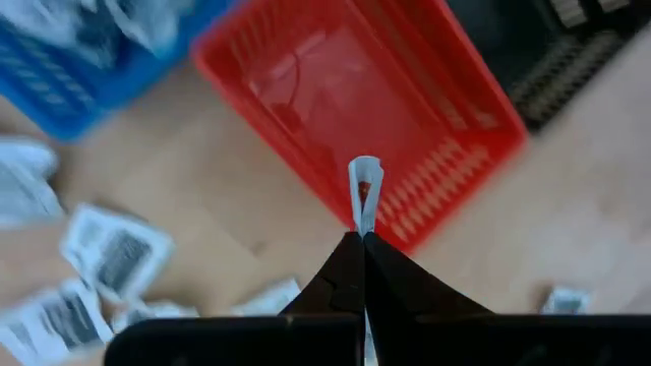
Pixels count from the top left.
(1) Depth of the surface at (123, 87) from the viewer? [centimeters] Round it. Reply in plain English.
Solution: 14 centimeters from the camera.
(2) Depth of the surface at (67, 86) from the viewer? [centimeters] Round it. Reply in plain English.
Solution: 16 centimeters from the camera.
(3) Depth of the surface at (143, 20) from the viewer? [centimeters] Round it. Reply in plain English.
Solution: 17 centimeters from the camera.
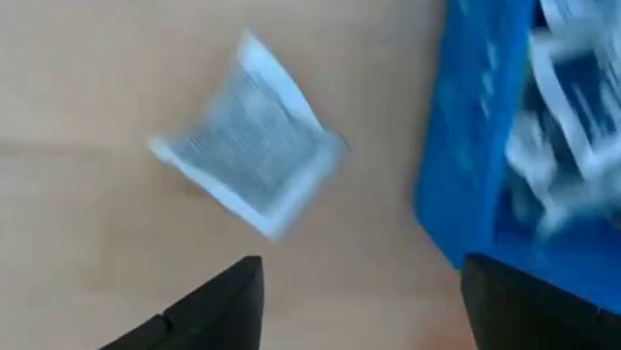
(4) Depth of the surface at (617, 143) from the viewer? [centimeters] Round it. Reply in plain English.
Solution: 14 centimeters from the camera.
(5) Depth of the surface at (482, 314) from the viewer? [centimeters] Round it. Reply in plain English.
Solution: 9 centimeters from the camera.
(6) Depth of the surface at (553, 323) from the viewer? [centimeters] Round it. Reply in plain English.
Solution: 7 centimeters from the camera.
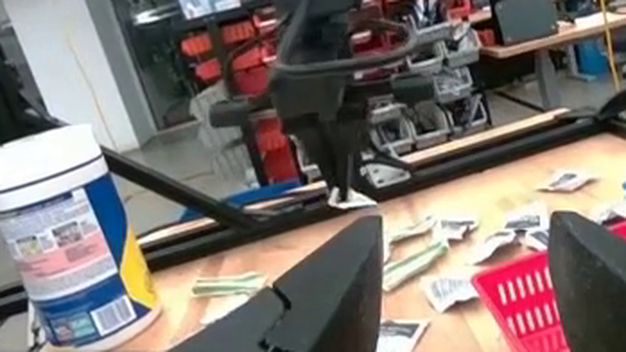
(7) Depth of the surface at (70, 60) from the viewer? [centimeters] Round it. Reply in plain English.
Solution: 537 centimeters from the camera.
(8) Depth of the surface at (447, 173) from the viewer? [centimeters] Round it. Reply in plain English.
Solution: 76 centimeters from the camera.
(9) Depth of the surface at (103, 99) from the viewer? [centimeters] Round it. Reply in plain English.
Solution: 542 centimeters from the camera.
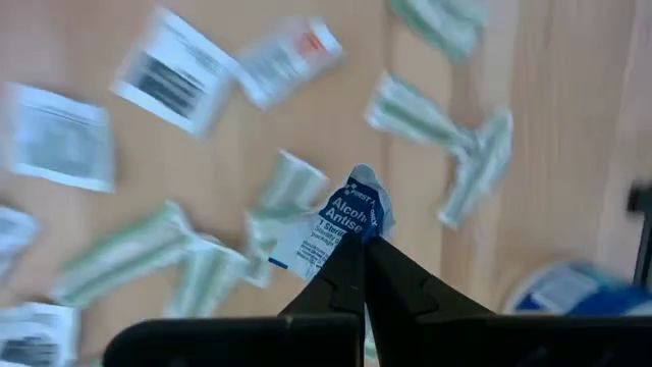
(10) Depth of the surface at (545, 90) from the viewer? [centimeters] Round it. Reply in plain English.
Solution: 23 centimeters from the camera.
(11) Depth of the surface at (19, 115) from the viewer? [centimeters] Round it. Reply in plain English.
Solution: 18 centimeters from the camera.
(12) Depth of the surface at (281, 86) from the viewer? [centimeters] Round it. Reply in plain English.
Solution: 20 centimeters from the camera.
